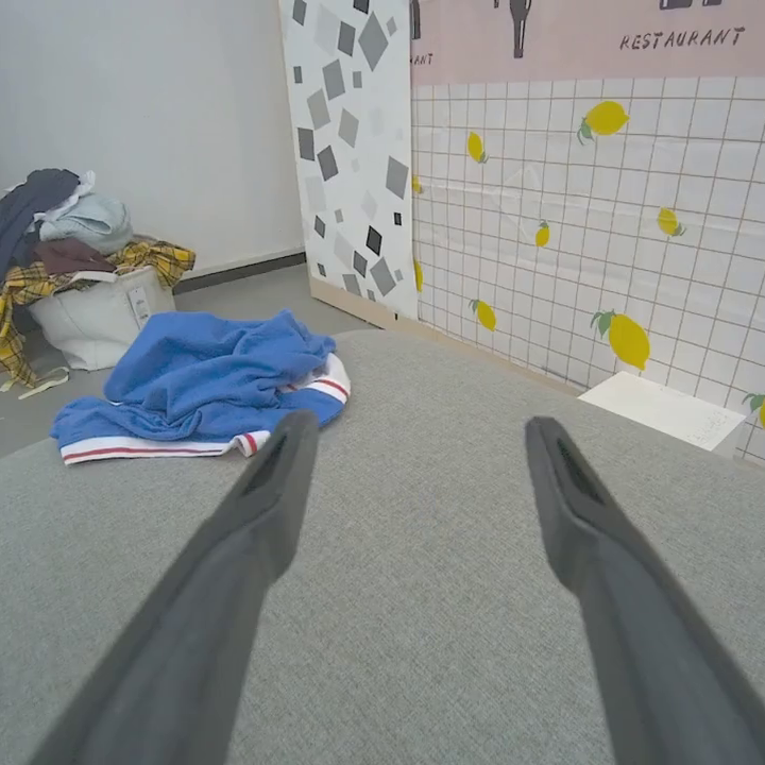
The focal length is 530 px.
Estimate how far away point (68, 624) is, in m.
0.294
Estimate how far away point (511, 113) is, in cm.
95.8
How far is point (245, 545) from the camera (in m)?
0.084
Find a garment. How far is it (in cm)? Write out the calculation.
Position in the image: (206, 387)
Edge pixels: (102, 388), (346, 376)
Size in the image = sqrt((346 - 102)^2 + (388 - 376)^2) = 244 px
Physical size: about 21.3 cm
Distance = focal length * physical size / size in the image = 530 * 21.3 / 244 = 46.3 cm
